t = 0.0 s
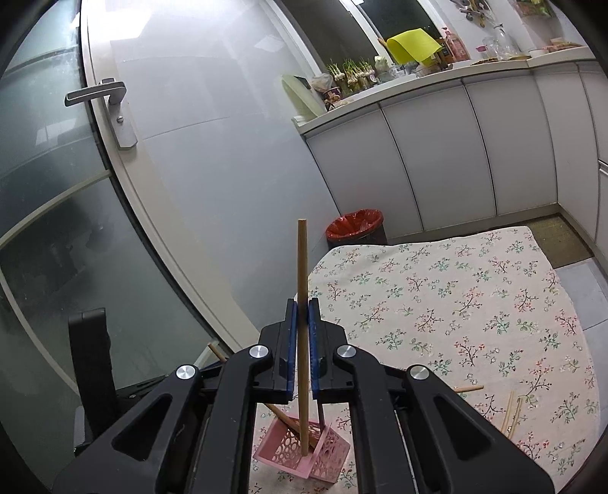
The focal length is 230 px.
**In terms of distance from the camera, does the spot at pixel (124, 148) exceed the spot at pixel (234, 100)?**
No.

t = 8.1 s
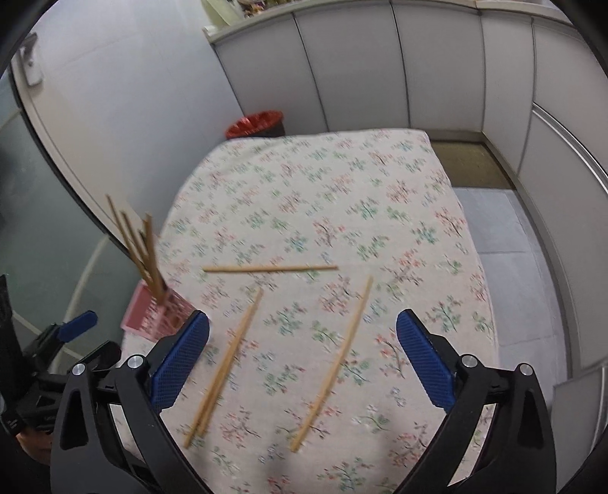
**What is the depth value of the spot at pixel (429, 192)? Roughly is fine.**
Looks like 35 cm.

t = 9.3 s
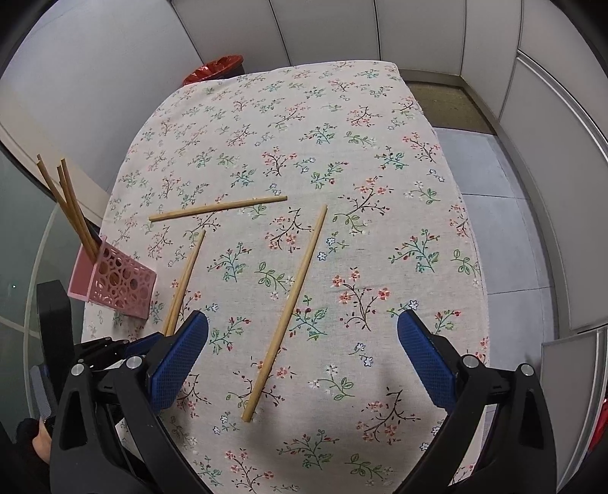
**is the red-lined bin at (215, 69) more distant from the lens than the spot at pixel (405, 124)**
Yes.

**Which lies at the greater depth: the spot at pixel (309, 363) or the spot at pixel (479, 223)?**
The spot at pixel (479, 223), by depth.

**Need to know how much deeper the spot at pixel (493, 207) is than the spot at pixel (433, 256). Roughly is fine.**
Estimated 31 cm.

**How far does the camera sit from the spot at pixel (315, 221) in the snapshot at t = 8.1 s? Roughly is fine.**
38 cm.

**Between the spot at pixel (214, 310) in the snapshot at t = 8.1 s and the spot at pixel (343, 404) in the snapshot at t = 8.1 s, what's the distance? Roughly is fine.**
23 cm or so.

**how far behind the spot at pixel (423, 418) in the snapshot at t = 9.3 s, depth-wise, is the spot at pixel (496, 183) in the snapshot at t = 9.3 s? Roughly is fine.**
Approximately 39 cm.

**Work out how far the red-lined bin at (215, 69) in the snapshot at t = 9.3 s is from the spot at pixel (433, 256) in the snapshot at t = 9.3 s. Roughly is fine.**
Somewhere around 105 cm.

